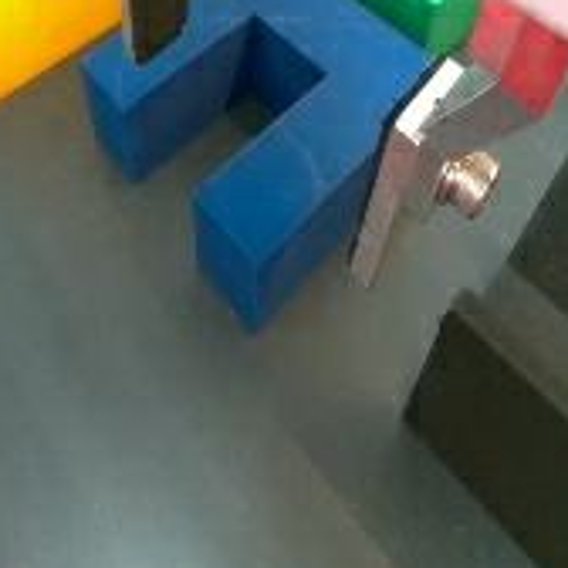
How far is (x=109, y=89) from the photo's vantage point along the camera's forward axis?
0.611 feet

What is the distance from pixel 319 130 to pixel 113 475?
0.107m

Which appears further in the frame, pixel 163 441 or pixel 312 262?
pixel 312 262

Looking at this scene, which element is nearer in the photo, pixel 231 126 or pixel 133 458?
pixel 133 458

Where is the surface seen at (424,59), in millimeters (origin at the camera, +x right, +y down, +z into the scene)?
(52, -64, 202)

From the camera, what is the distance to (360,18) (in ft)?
0.692

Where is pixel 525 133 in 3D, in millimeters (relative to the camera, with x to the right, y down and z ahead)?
(101, -48, 232)

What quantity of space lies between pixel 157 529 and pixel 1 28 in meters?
0.167

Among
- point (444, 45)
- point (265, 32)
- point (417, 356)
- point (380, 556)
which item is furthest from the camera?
point (444, 45)

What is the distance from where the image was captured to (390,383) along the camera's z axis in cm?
17.7

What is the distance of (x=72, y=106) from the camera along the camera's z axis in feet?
0.733

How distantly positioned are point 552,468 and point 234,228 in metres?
0.094

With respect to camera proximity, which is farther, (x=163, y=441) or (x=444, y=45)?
(x=444, y=45)

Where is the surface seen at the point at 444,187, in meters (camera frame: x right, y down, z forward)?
(0.035, -0.016, 0.121)

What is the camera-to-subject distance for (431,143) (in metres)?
0.112

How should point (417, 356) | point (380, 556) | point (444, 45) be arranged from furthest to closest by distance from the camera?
point (444, 45)
point (417, 356)
point (380, 556)

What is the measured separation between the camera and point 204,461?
6.35 inches

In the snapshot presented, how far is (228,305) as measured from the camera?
185 mm

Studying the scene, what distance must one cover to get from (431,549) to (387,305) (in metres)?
0.060

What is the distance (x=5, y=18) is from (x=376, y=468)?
0.642 feet

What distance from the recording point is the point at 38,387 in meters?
0.167

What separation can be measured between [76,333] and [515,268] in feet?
0.497

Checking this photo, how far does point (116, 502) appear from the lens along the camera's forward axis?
0.504ft
